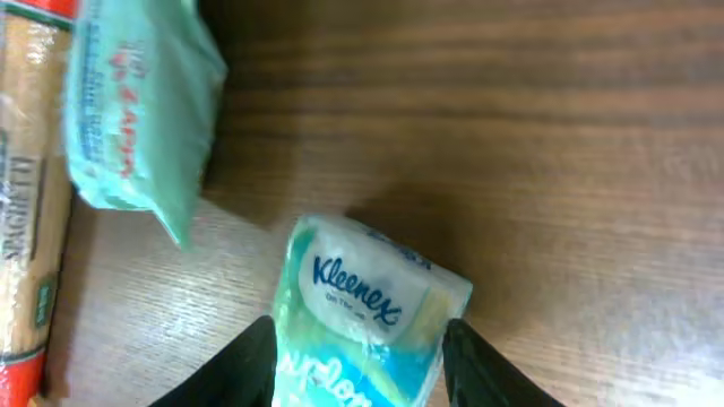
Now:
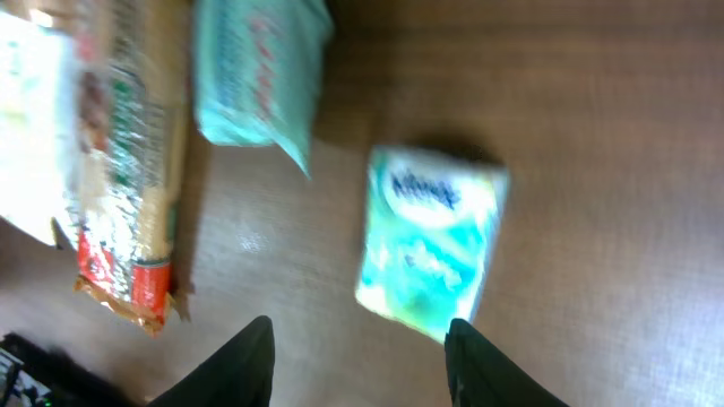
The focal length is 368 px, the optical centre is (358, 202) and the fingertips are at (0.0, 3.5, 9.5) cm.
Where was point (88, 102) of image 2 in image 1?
out of view
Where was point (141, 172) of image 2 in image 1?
[3, 242]
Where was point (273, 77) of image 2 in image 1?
[138, 125]
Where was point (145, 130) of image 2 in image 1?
[7, 189]
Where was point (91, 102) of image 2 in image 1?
out of view
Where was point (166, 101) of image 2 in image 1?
[36, 152]
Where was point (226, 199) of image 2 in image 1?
[113, 276]
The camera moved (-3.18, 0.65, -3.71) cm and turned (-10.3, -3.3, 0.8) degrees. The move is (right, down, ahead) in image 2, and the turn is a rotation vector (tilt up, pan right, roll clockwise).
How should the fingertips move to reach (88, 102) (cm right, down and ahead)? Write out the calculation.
Match in image 1: out of view, so can't triangulate
Depth by eye ≈ 22.7 cm
Right of the camera ≈ -16.9 cm
Down from the camera ≈ -6.2 cm
From the fingertips = (right, down, depth) - fingertips = (-16.9, -6.2, 22.7) - (0.0, 3.5, 9.5) = (-16.9, -9.7, 13.2) cm
Is that point where the fingertips would close? no
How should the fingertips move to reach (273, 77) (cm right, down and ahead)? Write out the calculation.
Match in image 1: (138, 125)
Lens distortion: small
Corrected for the turn = (138, 125) rotated by (10.3, 3.3, -0.8) degrees = (153, 59)
Parallax in x = 153 - 273 = -120 px
Pixels from centre = 153 - 358 = -205 px
Depth = (focal length * move right - pixels from centre * move ahead) / parallax = (368 * (-3.18) - (-205) * (-3.71)) / (-120) = (-1170.24 - 760.55) / (-120) = -1930.79 / (-120) = 16.1 cm
Right of the camera = (x - centre x) * depth / focal length = (273 - 358) * 16.1 / 368 = -3.7 cm
Down from the camera = (y - centre y) * depth / focal length = (77 - 202) * 16.1 / 368 = -5.5 cm
From the fingertips = (right, down, depth) - fingertips = (-3.7, -5.5, 16.1) - (0.0, 3.5, 9.5) = (-3.7, -9.0, 6.6) cm
Is that point where the fingertips would close? no
